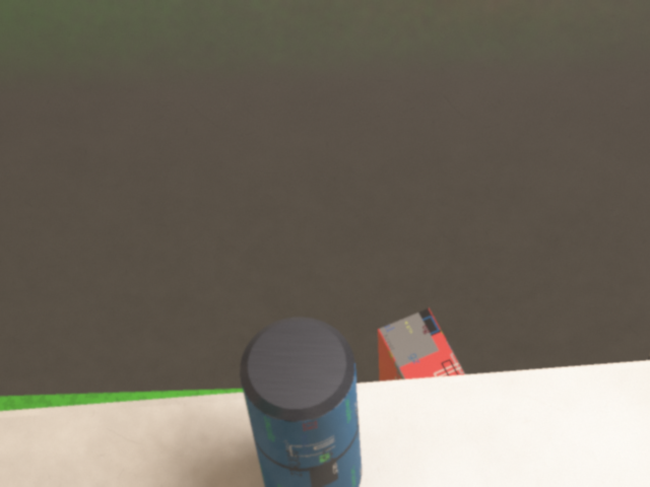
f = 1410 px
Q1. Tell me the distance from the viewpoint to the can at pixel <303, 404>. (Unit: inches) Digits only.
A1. 24.9

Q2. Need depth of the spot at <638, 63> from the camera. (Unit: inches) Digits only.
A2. 46.5

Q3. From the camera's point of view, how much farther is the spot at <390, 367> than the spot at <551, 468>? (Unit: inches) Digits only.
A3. 7.8

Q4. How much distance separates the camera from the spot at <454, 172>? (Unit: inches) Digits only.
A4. 51.9

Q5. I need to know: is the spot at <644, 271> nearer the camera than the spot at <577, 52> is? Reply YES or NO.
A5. NO.

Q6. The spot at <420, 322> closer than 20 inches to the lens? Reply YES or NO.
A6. NO.

